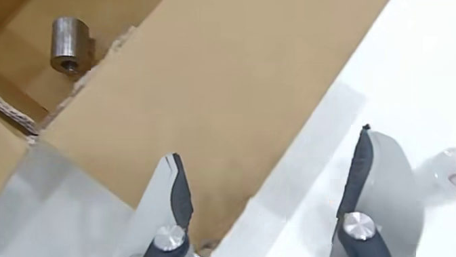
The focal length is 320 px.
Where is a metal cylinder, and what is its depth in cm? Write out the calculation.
Pixel: (70, 34)
Opposite edges: (70, 76), (73, 17)
Size in pixels = √((73 - 70)² + (76 - 17)²) = 59 px
Real size ≈ 6.4 cm
Distance = focal length · real size / size in pixels = 320 · 6.4 / 59 = 34.7 cm
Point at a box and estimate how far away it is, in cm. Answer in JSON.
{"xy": [223, 7], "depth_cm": 20.2}
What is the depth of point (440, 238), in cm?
30.5
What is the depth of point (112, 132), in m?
0.180
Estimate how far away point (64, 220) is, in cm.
32.4
